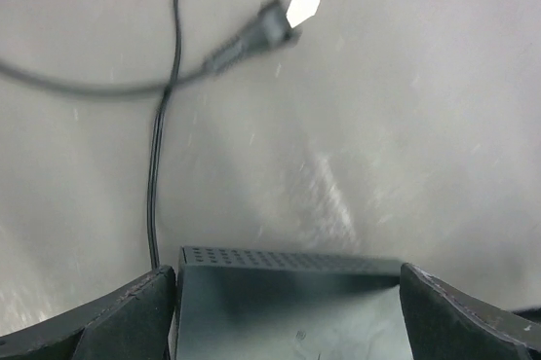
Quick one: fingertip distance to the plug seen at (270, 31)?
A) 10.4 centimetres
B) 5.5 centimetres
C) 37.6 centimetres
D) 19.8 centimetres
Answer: A)
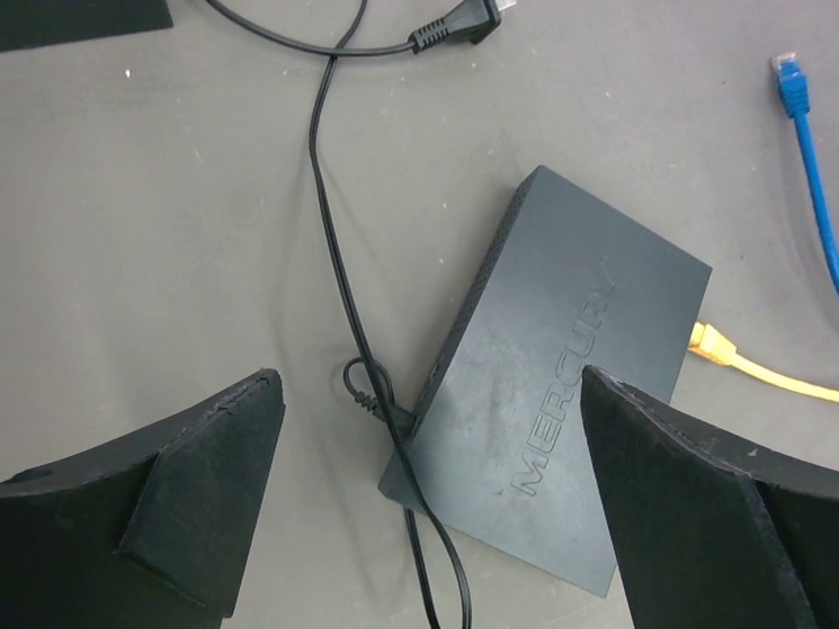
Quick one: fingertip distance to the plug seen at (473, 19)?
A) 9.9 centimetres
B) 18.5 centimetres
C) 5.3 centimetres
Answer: B)
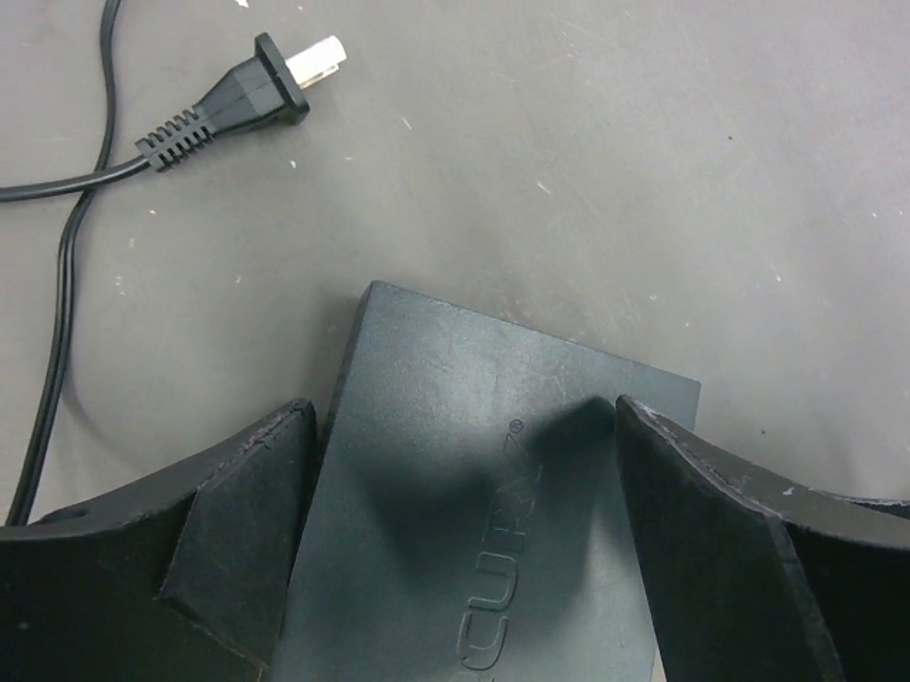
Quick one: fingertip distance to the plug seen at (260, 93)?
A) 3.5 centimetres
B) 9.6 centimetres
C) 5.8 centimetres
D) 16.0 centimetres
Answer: B)
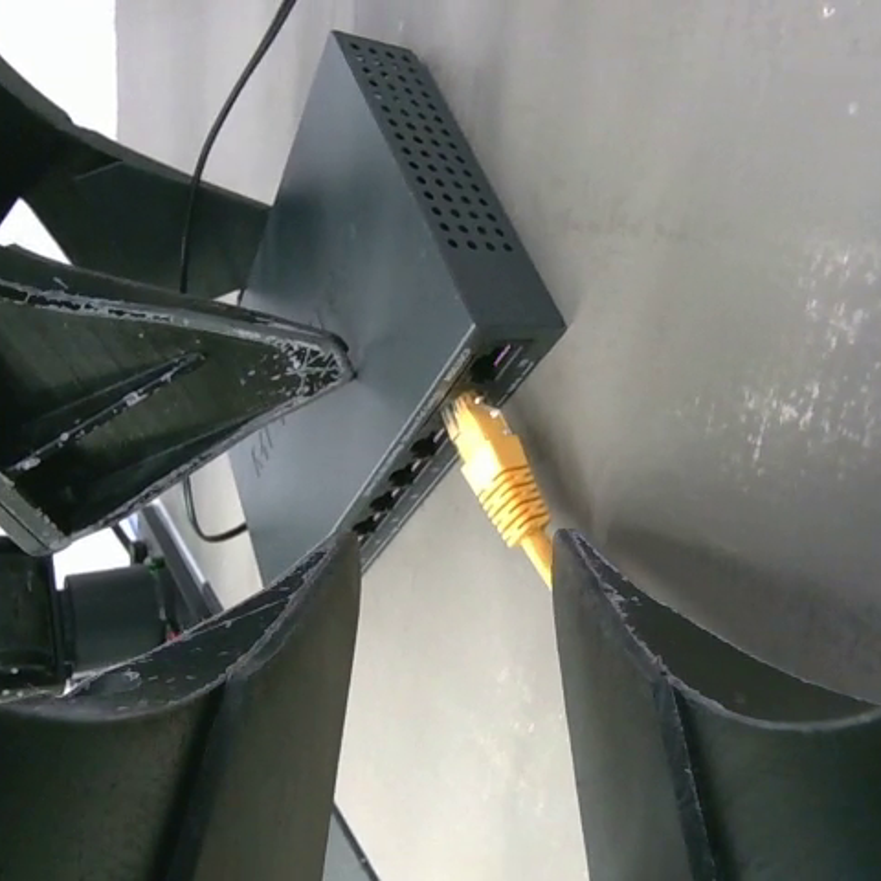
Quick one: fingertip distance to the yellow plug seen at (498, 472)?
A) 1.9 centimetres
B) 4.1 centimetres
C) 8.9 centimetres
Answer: A)
